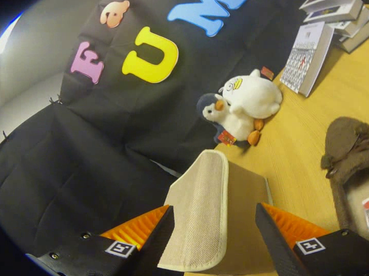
1. What's the z-distance of the table at (308, 119) from the camera? Roughly is fine. Reply in plain English.
30 cm or so.
2. What's the z-distance of the point at (147, 225) from the camera? Roughly is fine. Reply in plain English.
11 cm or so.
3. What's the z-distance of the point at (115, 65) from the camera? Roughly is fine. Reply in plain English.
84 cm or so.
4. What's the z-distance of the point at (159, 50) from the camera? Roughly is fine. Reply in plain English.
74 cm or so.
5. What's the z-distance of the point at (248, 105) from the camera? Roughly is fine. Reply in plain English.
46 cm or so.
6. What's the z-distance of the point at (187, 146) from the camera? Roughly is fine. Reply in plain English.
101 cm or so.
7. Need depth of the point at (327, 63) from the camera. Roughly is fine. Reply in plain English.
The point at (327, 63) sits about 27 cm away.
8. How far is the table at (308, 119) located from the point at (147, 225)? Roughly is fine. Reply in plain English.
That's roughly 38 cm.
